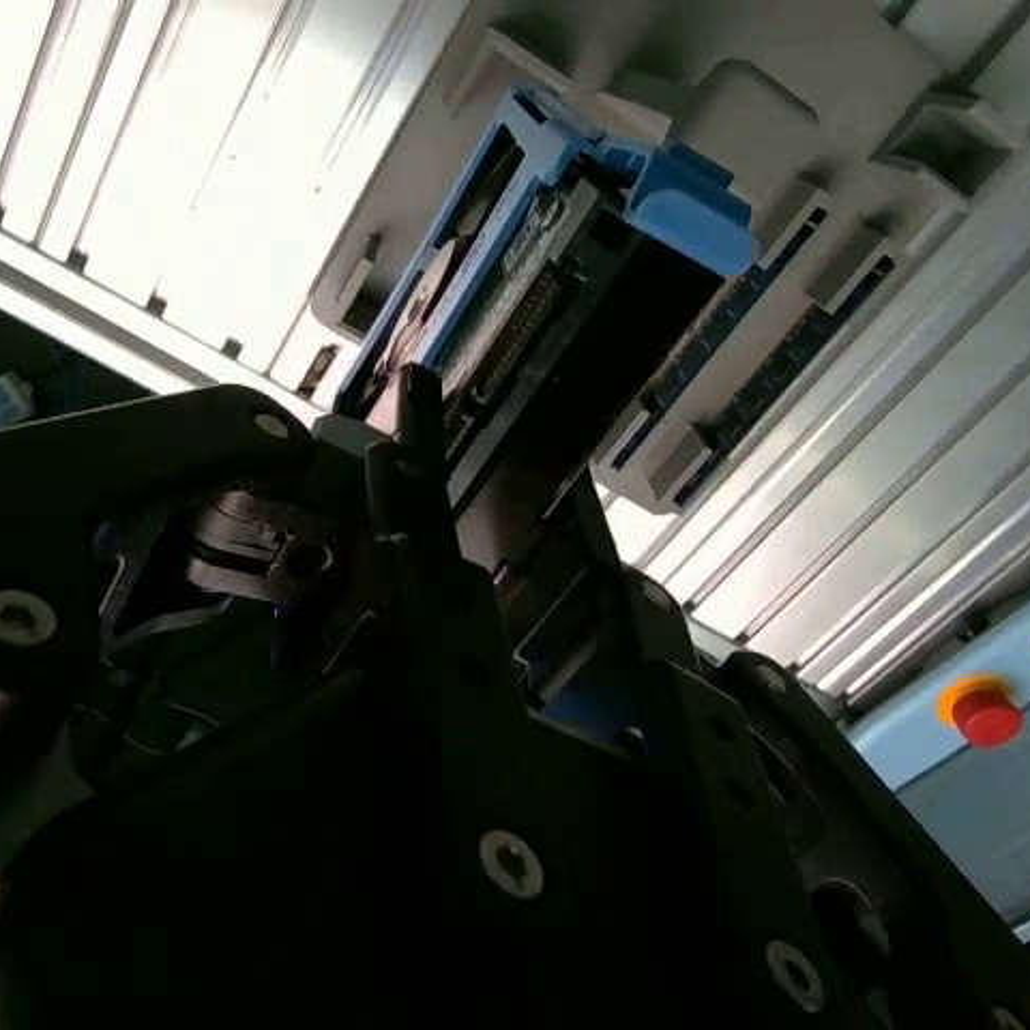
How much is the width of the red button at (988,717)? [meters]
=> around 0.027 m
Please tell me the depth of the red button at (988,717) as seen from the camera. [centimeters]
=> around 42.7 cm
